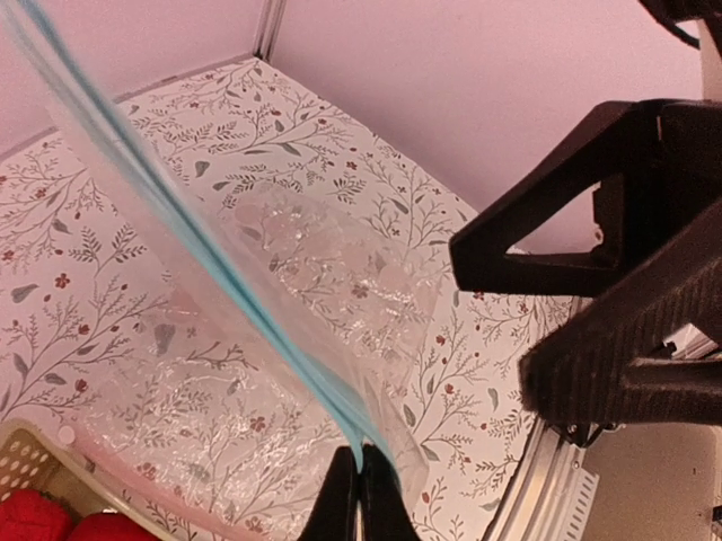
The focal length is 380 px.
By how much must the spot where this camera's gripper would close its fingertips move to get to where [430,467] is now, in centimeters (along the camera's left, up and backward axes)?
(-6.9, -13.9, -23.3)

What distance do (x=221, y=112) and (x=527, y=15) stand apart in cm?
46.1

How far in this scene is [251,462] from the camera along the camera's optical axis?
28.1cm

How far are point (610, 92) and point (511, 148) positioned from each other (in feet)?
0.592

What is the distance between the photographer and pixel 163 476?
248 mm

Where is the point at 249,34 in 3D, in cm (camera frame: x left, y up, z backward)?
(20.8, 44.9, -63.6)

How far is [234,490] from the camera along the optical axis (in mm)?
262

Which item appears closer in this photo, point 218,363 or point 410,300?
point 218,363

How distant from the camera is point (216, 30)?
55.9 centimetres

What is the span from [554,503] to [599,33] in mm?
585

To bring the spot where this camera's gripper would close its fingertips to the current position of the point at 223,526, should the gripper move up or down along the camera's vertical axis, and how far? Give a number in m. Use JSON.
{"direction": "down", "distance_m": 0.153}

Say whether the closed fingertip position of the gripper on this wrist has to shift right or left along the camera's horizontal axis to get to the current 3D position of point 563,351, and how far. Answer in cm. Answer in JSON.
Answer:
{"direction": "right", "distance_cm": 3.0}

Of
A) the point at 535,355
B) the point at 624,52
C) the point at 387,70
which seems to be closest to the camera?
the point at 535,355

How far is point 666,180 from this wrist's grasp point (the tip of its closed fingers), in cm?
12.7

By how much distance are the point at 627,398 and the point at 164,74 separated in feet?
2.283

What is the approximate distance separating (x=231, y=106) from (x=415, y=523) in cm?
58.5

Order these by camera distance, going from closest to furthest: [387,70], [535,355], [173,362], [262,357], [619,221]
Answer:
1. [535,355]
2. [619,221]
3. [173,362]
4. [262,357]
5. [387,70]

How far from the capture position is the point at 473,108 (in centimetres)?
54.6

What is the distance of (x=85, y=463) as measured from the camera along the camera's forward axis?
8.92 inches

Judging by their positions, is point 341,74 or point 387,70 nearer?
point 387,70

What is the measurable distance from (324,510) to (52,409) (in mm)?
315

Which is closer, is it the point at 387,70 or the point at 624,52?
the point at 624,52

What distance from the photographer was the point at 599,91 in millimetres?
422

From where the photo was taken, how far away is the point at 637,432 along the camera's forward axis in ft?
1.420

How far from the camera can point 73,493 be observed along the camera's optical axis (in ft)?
0.676

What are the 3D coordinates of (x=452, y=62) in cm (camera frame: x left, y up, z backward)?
(-14.6, 31.1, -52.1)

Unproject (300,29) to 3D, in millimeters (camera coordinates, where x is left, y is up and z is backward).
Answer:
(107, 445, -629)
